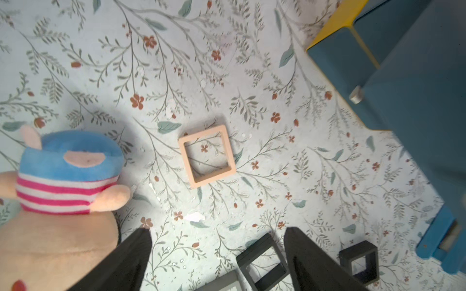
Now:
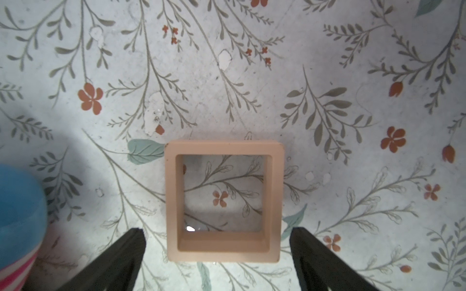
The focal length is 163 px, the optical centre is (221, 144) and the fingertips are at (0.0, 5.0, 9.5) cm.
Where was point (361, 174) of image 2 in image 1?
[264, 133]
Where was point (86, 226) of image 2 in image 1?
[135, 168]
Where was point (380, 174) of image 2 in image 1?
[271, 133]
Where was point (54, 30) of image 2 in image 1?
[116, 67]
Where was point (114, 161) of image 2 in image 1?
[150, 133]
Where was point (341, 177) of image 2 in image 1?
[256, 134]
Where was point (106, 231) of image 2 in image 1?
[146, 170]
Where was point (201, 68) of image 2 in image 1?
[192, 87]
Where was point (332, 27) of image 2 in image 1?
[248, 70]
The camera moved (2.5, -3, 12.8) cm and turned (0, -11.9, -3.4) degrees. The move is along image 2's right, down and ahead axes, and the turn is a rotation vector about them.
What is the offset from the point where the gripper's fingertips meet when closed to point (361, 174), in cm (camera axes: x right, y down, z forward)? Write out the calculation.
Match in image 1: (264, 133)
Lens distortion: small
Without the rotation = (264, 133) rotated by (0, 11.9, 3.4) degrees = (304, 136)
Disparity in x = 304 - 361 = -57 px
Pixels from centre = 304 - 221 = 83 px
Depth = (focal length * move right - pixels from centre * move ahead) / disparity = (163 * 2.5 - 83 * 12.8) / (-57) = (407.5 - 1062.4) / (-57) = -654.9 / (-57) = 11.5 cm
Right of the camera = (x - centre x) * depth / focal length = (361 - 221) * 11.5 / 163 = 9.9 cm
Down from the camera = (y - centre y) * depth / focal length = (174 - 144) * 11.5 / 163 = 2.1 cm
Offset = (right, down, depth) - fingertips = (9.9, 2.1, 11.5) - (0.0, 5.0, 9.5) = (9.9, -2.9, 2.0) cm
Between the fingers? no
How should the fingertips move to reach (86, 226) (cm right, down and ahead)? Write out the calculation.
Match in image 1: (135, 168)
Lens distortion: small
Without the rotation = (135, 168) rotated by (0, 11.9, 3.4) degrees = (173, 162)
Disparity in x = 173 - 86 = 87 px
Pixels from centre = 173 - 221 = -48 px
Depth = (focal length * move right - pixels from centre * move ahead) / disparity = (163 * 2.5 - (-48) * 12.8) / 87 = (407.5 - (-614.4)) / 87 = 1021.9 / 87 = 11.7 cm
Right of the camera ~ -9.7 cm
Down from the camera ~ 5.6 cm
Offset = (right, down, depth) - fingertips = (-9.7, 5.6, 11.7) - (0.0, 5.0, 9.5) = (-9.7, 0.6, 2.2) cm
Between the fingers? no
